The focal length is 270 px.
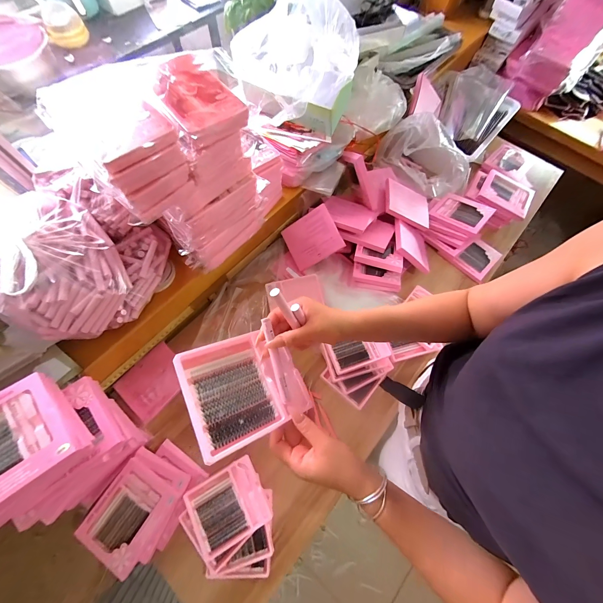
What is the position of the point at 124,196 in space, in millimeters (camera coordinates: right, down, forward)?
(-252, -150, 378)

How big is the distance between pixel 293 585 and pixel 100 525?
100.4 cm

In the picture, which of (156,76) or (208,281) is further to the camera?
(208,281)

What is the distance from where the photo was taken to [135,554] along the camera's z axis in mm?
537

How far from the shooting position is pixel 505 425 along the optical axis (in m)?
0.24

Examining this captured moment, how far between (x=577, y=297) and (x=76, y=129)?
2.218 ft

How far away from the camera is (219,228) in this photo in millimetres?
583

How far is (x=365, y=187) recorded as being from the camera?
0.82 meters

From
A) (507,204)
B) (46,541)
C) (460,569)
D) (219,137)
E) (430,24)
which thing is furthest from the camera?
(430,24)

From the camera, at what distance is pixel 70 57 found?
1222 mm

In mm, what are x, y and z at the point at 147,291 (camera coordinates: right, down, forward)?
(-340, -22, 587)

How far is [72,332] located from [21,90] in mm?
1369

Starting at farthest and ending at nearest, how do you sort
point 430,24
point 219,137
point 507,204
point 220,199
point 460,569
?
point 430,24, point 507,204, point 220,199, point 219,137, point 460,569

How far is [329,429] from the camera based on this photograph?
0.69 m

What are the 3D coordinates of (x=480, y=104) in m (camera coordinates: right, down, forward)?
(0.740, -0.815, 1.100)

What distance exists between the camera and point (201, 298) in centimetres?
77.7

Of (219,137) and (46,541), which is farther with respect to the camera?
(46,541)

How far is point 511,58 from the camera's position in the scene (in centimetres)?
118.3

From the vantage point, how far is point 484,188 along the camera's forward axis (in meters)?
0.91

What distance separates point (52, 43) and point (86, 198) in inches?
54.56

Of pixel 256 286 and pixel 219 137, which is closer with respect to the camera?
pixel 219 137

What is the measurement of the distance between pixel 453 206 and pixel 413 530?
0.92 metres

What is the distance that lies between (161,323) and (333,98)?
0.76m
